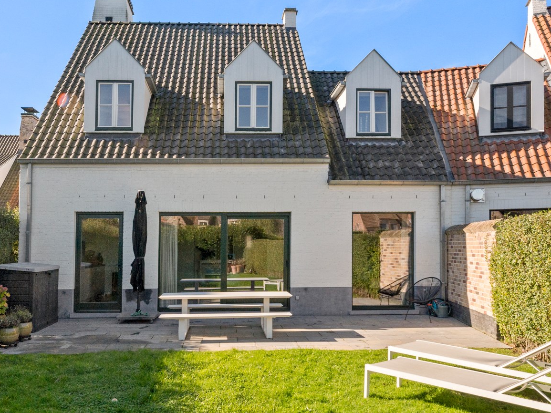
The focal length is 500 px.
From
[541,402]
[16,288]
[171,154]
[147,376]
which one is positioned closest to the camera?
[541,402]

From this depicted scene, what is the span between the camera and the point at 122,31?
16461 mm

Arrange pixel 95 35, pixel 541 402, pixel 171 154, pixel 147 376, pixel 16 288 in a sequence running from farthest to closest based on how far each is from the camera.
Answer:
pixel 95 35, pixel 171 154, pixel 16 288, pixel 147 376, pixel 541 402

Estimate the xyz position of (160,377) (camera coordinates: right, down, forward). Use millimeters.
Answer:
(-1673, 2424, 7221)

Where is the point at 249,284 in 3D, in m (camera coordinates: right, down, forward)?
(-0.72, 1.97, 12.95)

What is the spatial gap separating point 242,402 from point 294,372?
5.00 ft

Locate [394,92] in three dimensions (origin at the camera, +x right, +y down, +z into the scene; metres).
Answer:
(3.33, -3.28, 14.39)

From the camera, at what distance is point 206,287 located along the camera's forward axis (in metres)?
12.9

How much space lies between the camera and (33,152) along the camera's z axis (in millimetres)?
12255

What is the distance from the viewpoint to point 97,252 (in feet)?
41.3

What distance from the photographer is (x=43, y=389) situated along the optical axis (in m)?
6.58

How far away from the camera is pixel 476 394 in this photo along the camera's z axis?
5.86 m

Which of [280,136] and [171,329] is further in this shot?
[280,136]

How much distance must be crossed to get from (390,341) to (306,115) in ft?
21.8

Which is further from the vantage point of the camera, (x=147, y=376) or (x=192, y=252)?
(x=192, y=252)

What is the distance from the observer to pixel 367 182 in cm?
1327

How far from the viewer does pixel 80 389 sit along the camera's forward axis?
664 centimetres

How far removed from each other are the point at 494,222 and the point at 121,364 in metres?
7.78

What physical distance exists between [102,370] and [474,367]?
17.0 ft

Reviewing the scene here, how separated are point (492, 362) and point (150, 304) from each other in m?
8.13

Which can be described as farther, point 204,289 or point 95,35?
point 95,35

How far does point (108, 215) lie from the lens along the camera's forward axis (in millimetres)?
12543

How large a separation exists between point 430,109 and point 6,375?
1338 centimetres
